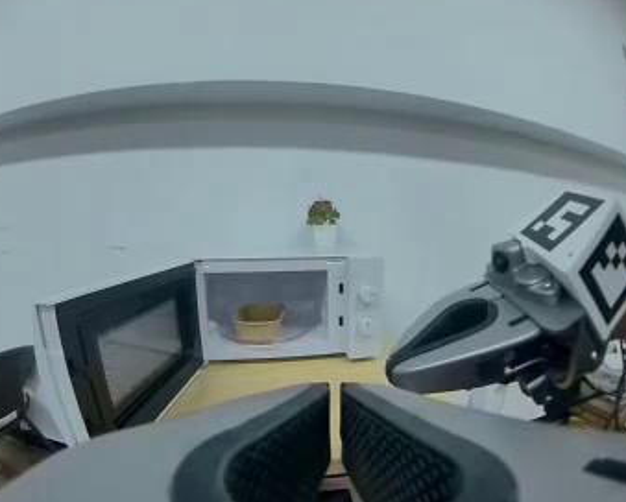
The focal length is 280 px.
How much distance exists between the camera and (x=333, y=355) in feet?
2.21

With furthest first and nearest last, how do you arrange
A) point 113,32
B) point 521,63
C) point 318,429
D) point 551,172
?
point 551,172, point 521,63, point 113,32, point 318,429

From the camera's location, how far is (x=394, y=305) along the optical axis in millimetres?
983

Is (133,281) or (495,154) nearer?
(133,281)

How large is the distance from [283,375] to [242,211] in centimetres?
55.4

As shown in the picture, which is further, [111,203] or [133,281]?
[111,203]

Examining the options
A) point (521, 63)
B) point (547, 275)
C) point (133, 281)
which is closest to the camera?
point (547, 275)

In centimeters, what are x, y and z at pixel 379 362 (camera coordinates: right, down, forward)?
(16.0, 27.4, 64.2)

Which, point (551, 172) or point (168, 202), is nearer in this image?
point (168, 202)

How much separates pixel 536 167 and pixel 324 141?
957mm

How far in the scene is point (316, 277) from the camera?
78.3 cm

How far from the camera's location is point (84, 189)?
87.7cm

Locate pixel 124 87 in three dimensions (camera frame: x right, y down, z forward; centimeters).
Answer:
(-59.4, -50.3, 70.4)

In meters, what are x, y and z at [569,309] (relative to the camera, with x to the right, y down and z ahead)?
(0.155, 0.037, 0.130)

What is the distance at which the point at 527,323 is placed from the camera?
0.15 m

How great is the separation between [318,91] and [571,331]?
0.88 meters

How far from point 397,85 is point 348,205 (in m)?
0.43

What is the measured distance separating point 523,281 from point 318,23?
0.95 m

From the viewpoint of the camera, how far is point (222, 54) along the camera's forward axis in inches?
28.31

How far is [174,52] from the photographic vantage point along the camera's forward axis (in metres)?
0.71

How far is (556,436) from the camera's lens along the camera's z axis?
48 mm

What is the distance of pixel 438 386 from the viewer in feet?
0.53

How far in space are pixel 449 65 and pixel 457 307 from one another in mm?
951
